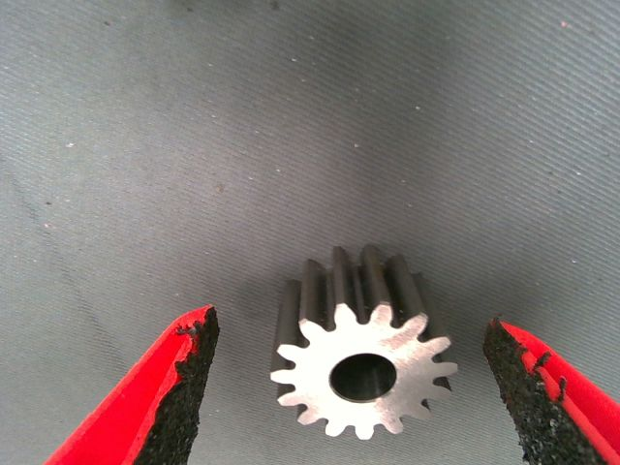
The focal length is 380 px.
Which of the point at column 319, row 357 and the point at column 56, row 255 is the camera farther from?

The point at column 56, row 255.

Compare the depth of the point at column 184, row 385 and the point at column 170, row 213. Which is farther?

The point at column 170, row 213.

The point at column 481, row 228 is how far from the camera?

Approx. 0.10 m.

